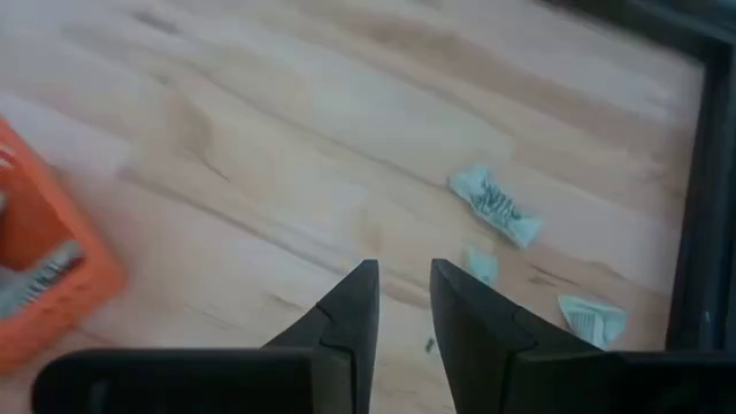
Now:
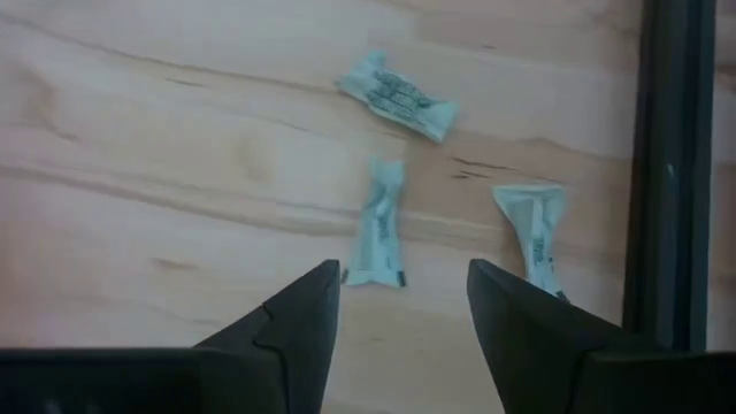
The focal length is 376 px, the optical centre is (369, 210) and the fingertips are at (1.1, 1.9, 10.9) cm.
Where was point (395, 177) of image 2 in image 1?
[484, 270]
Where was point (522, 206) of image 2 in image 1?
[583, 318]
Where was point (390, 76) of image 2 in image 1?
[492, 187]
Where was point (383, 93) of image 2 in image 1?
[485, 200]
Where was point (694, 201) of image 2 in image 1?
[724, 346]
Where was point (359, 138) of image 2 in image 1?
[459, 231]
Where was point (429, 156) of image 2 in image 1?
[513, 259]
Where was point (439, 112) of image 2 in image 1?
[527, 224]
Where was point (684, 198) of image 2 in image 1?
[716, 341]
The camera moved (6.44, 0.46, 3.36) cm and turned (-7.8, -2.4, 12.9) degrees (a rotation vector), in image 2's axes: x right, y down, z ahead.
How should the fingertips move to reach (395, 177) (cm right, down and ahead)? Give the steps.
Same point in image 1: (484, 270)
Lens distortion: small
Corrected for the turn = (484, 270) rotated by (7.8, 2.4, -12.9) degrees = (505, 190)
Parallax in x = 505 − 395 = 110 px
Pixels from centre = 505 − 369 = 136 px
Depth = (focal length × move right − pixels from centre × move ahead) / parallax = (376 × 6.44 − 136 × 3.36) / 110 = (2421.44 − 456.96) / 110 = 1964.48 / 110 = 17.9 cm
Right of the camera = (x − centre x) × depth / focal length = (395 − 369) × 17.9 / 376 = 1.2 cm
Down from the camera = (y − centre y) × depth / focal length = (177 − 210) × 17.9 / 376 = -1.6 cm
From the fingertips = (right, down, depth) − fingertips = (1.2, -1.6, 17.9) − (1.1, 1.9, 10.9) = (0.1, -3.5, 7.0) cm
Would closing now pinch that exact spot? no
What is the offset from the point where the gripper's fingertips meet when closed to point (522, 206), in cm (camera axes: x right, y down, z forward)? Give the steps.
Same point in image 1: (583, 318)
Lens distortion: small
Corrected for the turn = (583, 318) rotated by (7.8, 2.4, -12.9) degrees = (613, 215)
Parallax in x = 613 − 522 = 91 px
Pixels from centre = 613 − 369 = 244 px
Depth = (focal length × move right − pixels from centre × move ahead) / parallax = (376 × 6.44 − 244 × 3.36) / 91 = (2421.44 − 819.84) / 91 = 1601.6 / 91 = 17.6 cm
Right of the camera = (x − centre x) × depth / focal length = (522 − 369) × 17.6 / 376 = 7.2 cm
Down from the camera = (y − centre y) × depth / focal length = (206 − 210) × 17.6 / 376 = -0.2 cm
From the fingertips = (right, down, depth) − fingertips = (7.2, -0.2, 17.6) − (1.1, 1.9, 10.9) = (6.1, -2.1, 6.7) cm
Would closing now pinch that exact spot? no
